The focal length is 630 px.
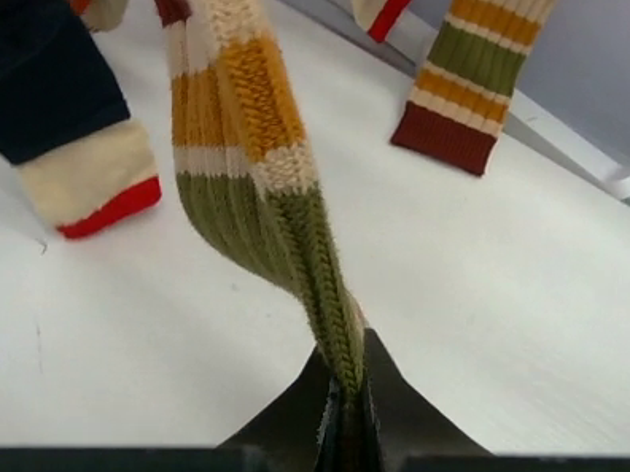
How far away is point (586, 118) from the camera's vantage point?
0.530 m

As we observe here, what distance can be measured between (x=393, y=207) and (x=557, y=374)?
15.2 centimetres

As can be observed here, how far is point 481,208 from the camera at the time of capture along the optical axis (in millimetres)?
431

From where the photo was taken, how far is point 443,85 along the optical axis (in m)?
0.456

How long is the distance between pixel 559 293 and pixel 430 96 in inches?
6.82

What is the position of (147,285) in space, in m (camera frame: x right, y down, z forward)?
(-0.099, 0.030, 0.378)

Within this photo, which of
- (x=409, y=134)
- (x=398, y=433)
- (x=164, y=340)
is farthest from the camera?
(x=409, y=134)

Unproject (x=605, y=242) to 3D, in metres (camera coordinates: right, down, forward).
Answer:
(0.202, 0.004, 0.420)

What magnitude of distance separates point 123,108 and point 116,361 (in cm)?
14.2

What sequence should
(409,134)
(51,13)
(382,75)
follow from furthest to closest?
(382,75) > (409,134) > (51,13)

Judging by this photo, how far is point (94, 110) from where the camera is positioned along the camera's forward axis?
0.354 meters

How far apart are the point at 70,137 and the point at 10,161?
3.4 cm

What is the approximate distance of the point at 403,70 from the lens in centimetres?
52.6

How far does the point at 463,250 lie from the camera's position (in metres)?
0.408

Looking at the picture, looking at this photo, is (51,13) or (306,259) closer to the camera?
(306,259)

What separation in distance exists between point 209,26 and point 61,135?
290 millimetres

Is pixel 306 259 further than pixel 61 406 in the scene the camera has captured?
No

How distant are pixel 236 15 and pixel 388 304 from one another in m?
0.306

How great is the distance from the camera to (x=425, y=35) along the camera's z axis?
53.6 centimetres

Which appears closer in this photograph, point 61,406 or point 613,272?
point 61,406

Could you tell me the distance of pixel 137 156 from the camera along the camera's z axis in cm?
38.0

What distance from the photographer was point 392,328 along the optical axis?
0.369 meters

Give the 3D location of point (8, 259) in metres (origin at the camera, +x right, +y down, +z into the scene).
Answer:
(-0.181, 0.015, 0.383)
